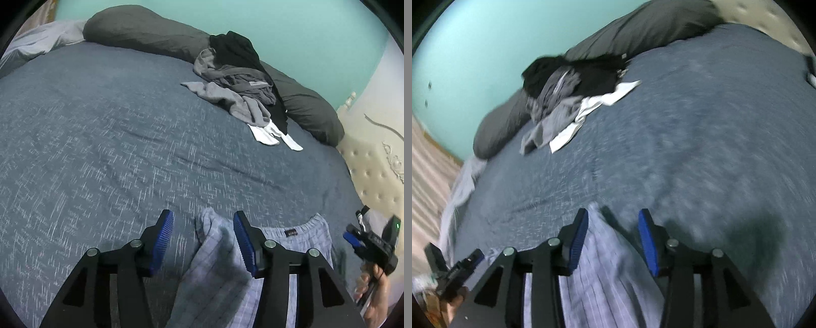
[INFO] nearer of the surface at (159,227) and the bed located at (101,151): the surface at (159,227)
[INFO] sensor-to-surface at (83,105) distance: 19.7 centimeters
[INFO] the surface at (127,64) z distance from camera: 37.9 centimeters
[INFO] Euclidean distance the surface at (242,65) to the bed located at (101,151): 60.0 centimeters
